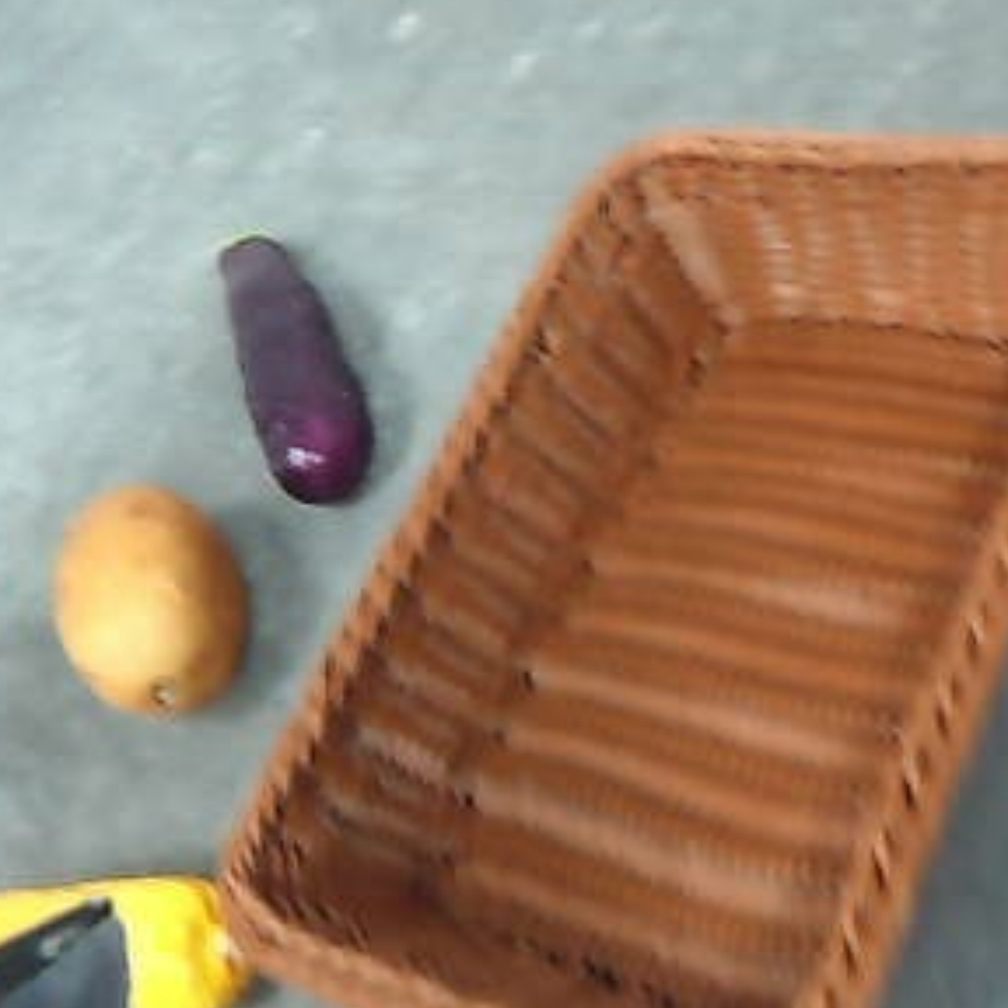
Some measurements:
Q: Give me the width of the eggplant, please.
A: About 0.037 metres, judging by the image.
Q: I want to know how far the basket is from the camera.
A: 0.454 metres or so.
